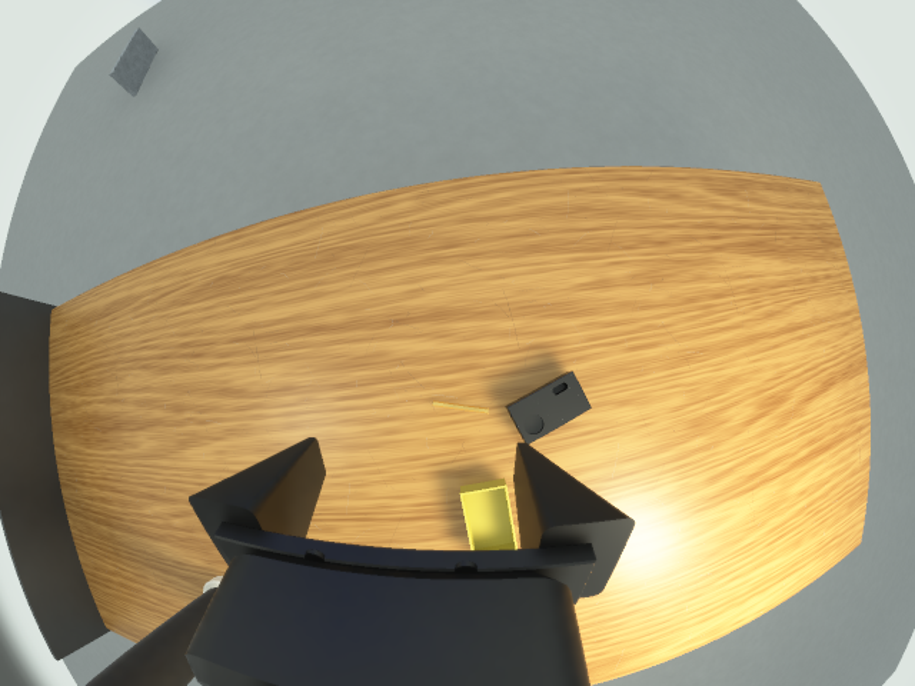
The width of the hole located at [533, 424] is 21 mm.
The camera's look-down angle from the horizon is 83°.
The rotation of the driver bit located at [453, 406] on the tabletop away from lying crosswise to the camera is 8°.
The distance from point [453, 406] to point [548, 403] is 99 mm.
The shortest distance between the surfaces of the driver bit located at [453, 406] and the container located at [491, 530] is 74 mm.
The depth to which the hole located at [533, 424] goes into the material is 6 mm.
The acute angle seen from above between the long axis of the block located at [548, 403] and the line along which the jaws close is 28°.
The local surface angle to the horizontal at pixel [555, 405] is 0°.
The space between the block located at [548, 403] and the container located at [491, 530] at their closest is 46 mm.
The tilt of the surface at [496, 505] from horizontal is 0°.
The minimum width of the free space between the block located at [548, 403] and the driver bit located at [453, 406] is 18 mm.
